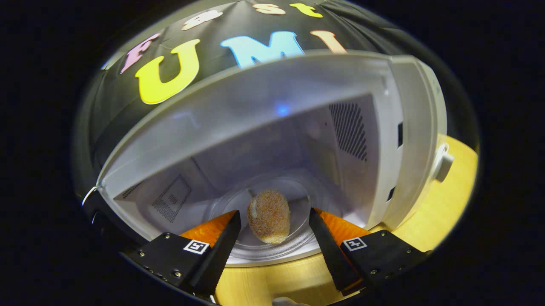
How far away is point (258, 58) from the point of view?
0.403 m

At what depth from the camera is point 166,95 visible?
0.347 m

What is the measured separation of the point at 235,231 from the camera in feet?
0.379

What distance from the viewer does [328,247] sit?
7.6 cm

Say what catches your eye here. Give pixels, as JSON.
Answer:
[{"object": "microwave", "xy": [408, 140]}, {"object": "glass plate", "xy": [298, 199]}, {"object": "food", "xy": [269, 216]}]

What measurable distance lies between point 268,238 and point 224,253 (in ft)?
0.234

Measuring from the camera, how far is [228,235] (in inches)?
3.72

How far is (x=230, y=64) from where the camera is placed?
38.6 cm

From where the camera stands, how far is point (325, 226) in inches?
3.88

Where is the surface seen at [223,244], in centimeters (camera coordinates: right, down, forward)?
(-3.8, 7.8, 8.0)

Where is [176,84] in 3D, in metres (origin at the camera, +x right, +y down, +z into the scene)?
(-0.361, -0.304, 0.344)

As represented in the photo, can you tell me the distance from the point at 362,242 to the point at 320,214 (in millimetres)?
65

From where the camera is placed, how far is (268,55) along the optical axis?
1.328 feet
